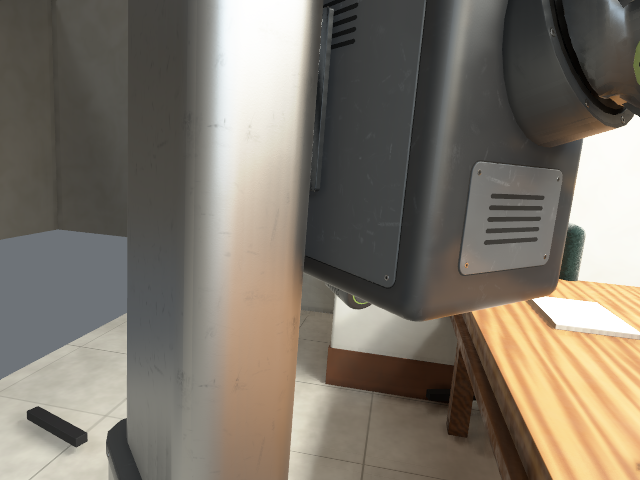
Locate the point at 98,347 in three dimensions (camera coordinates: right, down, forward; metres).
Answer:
(-1.373, 0.666, 2.740)

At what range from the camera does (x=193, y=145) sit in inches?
10.70

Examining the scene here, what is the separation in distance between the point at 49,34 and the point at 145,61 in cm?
698.1

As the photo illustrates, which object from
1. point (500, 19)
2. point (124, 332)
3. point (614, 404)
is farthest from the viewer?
point (124, 332)

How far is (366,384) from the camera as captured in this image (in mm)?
2454

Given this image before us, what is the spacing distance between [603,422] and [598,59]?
2.693 ft

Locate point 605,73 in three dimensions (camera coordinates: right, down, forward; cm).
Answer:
(16.5, -9.6, 25.6)

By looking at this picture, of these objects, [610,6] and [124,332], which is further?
[124,332]

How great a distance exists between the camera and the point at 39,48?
18.727 feet

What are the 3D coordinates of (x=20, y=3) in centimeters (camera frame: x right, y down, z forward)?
(-363.6, -287.1, 536.9)

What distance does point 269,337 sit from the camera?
31.3 centimetres

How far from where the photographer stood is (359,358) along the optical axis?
7.996ft

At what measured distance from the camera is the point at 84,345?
2753mm

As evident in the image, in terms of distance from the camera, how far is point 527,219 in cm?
32.8

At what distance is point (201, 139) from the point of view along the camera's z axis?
0.27 m

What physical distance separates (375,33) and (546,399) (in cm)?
87.2

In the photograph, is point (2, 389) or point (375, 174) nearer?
point (375, 174)

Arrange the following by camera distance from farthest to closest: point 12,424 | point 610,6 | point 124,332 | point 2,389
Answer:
point 124,332
point 2,389
point 12,424
point 610,6

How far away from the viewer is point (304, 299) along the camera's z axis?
12.112ft

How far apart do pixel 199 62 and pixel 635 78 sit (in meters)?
0.25

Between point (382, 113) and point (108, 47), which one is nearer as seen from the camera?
point (382, 113)

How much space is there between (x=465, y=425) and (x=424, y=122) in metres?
2.14

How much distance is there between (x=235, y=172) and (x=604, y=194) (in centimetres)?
356.6
